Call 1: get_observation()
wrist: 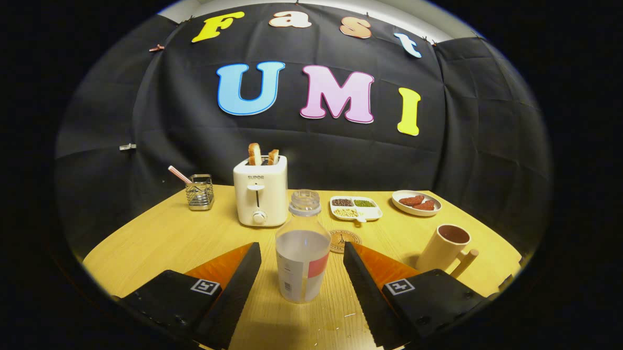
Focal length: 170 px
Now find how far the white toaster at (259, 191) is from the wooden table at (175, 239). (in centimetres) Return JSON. {"result_cm": 27}
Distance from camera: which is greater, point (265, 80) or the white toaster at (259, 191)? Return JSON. {"result": "point (265, 80)"}
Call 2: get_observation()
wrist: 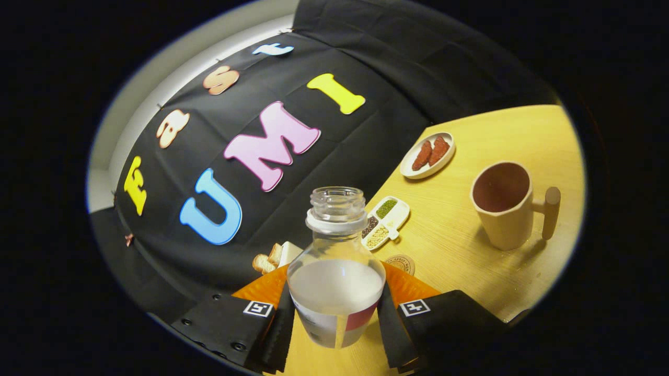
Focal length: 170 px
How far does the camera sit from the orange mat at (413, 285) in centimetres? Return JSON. {"result_cm": 9}
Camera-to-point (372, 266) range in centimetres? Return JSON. {"result_cm": 10}
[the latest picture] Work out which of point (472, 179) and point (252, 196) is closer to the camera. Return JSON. {"result": "point (472, 179)"}
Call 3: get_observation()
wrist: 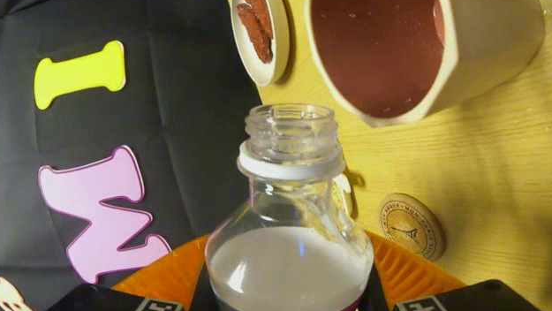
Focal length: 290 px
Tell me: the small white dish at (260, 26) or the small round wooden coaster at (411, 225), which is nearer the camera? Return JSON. {"result": "small round wooden coaster"}
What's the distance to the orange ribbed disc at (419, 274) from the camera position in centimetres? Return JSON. {"result_cm": 10}
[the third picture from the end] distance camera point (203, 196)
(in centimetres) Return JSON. {"result_cm": 47}
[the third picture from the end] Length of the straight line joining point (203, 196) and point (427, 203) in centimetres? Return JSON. {"result_cm": 80}
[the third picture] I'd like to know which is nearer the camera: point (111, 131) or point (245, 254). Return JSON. {"result": "point (245, 254)"}
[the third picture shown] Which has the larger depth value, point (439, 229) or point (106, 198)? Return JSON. {"result": "point (106, 198)"}
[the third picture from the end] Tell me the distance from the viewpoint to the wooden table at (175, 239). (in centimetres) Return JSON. {"result_cm": 30}
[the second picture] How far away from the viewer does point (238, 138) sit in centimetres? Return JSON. {"result_cm": 63}
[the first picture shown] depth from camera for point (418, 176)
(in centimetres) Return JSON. {"result_cm": 90}
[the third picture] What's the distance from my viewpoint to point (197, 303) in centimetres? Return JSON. {"result_cm": 9}
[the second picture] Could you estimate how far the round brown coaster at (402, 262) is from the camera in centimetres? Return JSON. {"result_cm": 31}
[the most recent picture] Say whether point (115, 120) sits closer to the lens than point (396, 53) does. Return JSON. {"result": false}
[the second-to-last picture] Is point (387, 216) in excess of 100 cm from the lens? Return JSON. {"result": false}
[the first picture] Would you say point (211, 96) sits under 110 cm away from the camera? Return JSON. {"result": true}
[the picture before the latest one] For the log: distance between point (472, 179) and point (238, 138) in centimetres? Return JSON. {"result_cm": 85}
